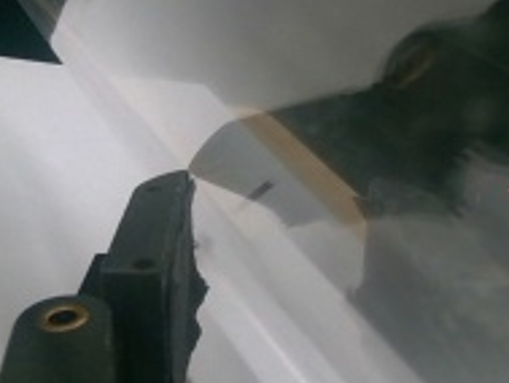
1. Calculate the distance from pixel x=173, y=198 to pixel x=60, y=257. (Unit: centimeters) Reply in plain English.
A string stretched from pixel x=173, y=198 to pixel x=60, y=257 would measure 26.5 cm.
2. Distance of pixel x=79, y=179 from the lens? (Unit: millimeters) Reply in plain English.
Pixel x=79, y=179 lies at roughly 413 mm from the camera.
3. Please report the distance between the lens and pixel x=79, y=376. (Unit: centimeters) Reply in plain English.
From the viewpoint of this photo, pixel x=79, y=376 is 5.9 cm away.
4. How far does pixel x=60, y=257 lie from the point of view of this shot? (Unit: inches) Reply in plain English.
Pixel x=60, y=257 appears at a camera distance of 13.2 in.
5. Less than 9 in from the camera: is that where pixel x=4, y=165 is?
no
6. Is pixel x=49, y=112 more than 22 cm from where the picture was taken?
yes
